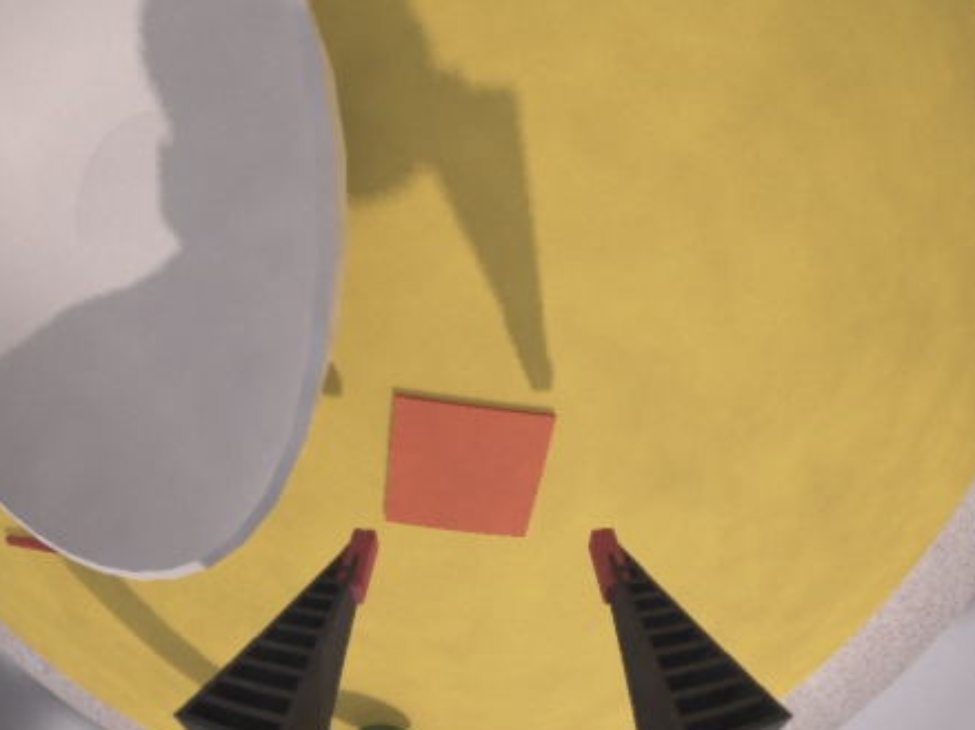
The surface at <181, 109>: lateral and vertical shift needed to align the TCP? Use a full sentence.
The lateral and vertical move bringing the gripper in line with the surface at <181, 109> is 10 centimetres to the left and 13 centimetres up.

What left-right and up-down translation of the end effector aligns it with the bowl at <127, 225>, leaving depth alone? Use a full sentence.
Relative to where the gripper currently aims, the bowl lies 13 centimetres to the left and 10 centimetres up.

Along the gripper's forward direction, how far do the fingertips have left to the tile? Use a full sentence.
The approach-axis offset between the TCP and the tile is 3 centimetres.

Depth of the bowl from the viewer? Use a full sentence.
From the lens, the bowl is about 13 centimetres away.

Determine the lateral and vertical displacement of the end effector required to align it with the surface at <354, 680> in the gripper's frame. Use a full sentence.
Aiming the tool tip at the surface at <354, 680> without moving forward requires 7 centimetres to the left and 16 centimetres down.

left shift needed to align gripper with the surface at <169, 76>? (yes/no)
Yes

